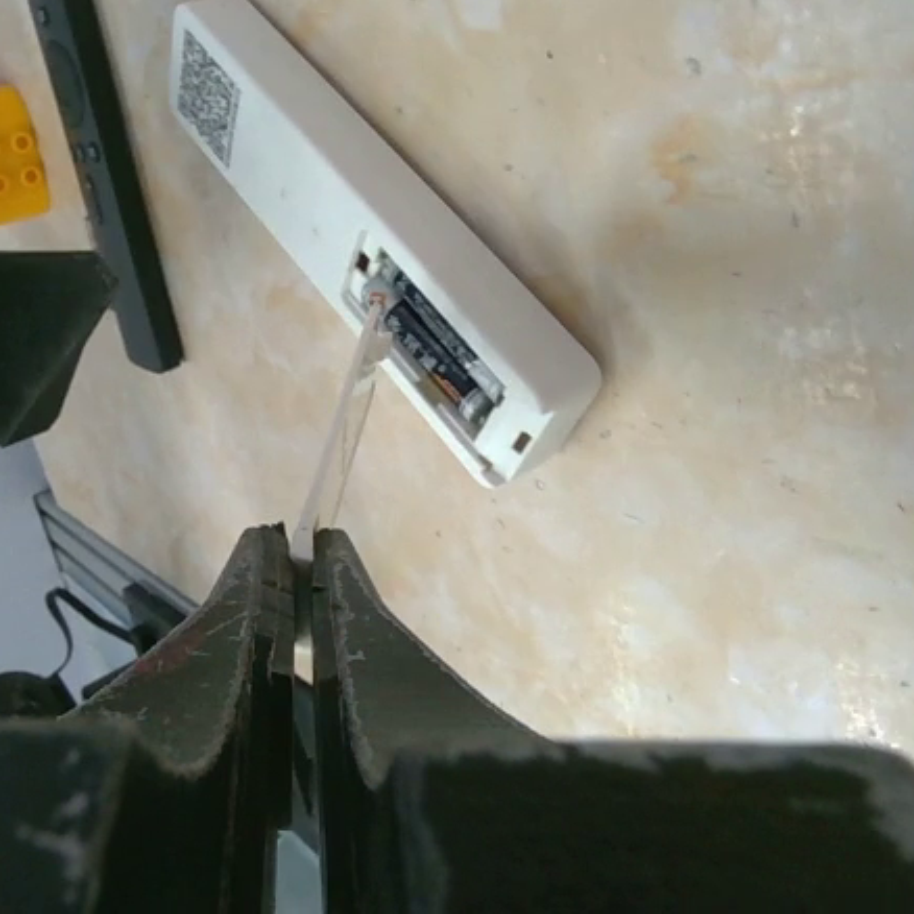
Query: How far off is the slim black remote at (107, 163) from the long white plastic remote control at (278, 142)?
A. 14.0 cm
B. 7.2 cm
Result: A. 14.0 cm
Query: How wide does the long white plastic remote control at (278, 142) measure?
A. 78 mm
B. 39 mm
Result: B. 39 mm
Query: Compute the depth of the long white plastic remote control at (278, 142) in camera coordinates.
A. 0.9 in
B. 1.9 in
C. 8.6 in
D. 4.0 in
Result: C. 8.6 in
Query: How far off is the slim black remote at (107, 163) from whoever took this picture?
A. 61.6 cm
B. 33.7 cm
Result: B. 33.7 cm
